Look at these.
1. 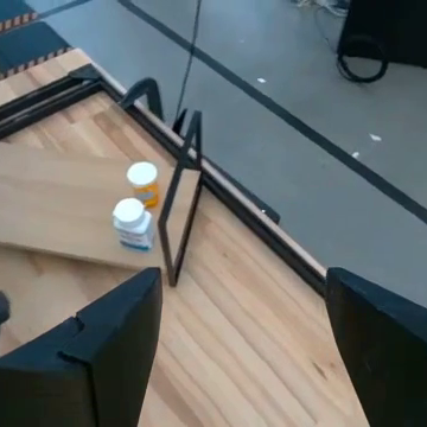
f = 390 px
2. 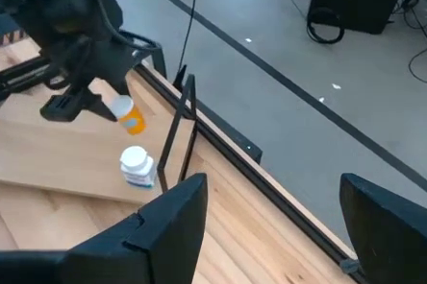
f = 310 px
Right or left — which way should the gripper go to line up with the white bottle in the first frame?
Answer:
Left.
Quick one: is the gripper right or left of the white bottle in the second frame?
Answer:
Right.
